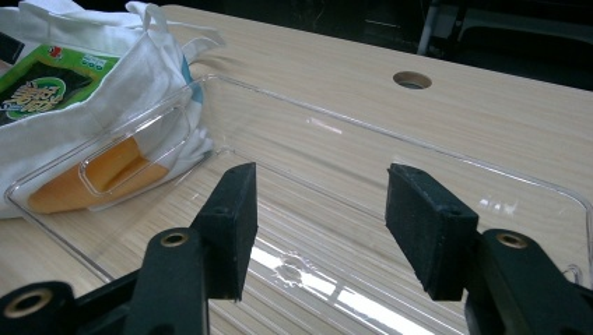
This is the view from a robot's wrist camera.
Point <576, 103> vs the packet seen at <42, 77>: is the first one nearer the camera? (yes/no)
No
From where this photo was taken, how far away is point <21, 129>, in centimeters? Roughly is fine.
17 cm
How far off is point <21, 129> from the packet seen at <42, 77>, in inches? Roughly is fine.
6 in
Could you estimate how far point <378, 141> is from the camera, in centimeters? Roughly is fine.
31 cm
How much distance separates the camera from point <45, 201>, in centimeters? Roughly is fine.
22 cm
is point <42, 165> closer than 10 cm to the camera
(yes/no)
No
